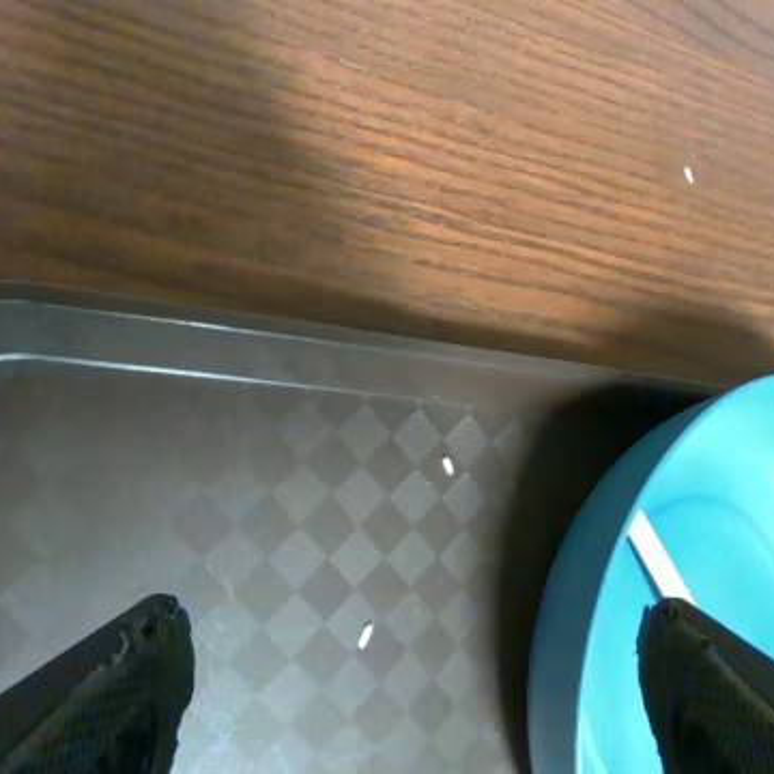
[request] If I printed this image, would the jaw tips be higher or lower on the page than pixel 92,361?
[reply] lower
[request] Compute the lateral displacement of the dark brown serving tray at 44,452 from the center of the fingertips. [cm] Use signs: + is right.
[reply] -8.7
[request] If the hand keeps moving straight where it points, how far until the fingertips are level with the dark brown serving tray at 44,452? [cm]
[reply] 7.1
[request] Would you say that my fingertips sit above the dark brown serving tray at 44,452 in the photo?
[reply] no
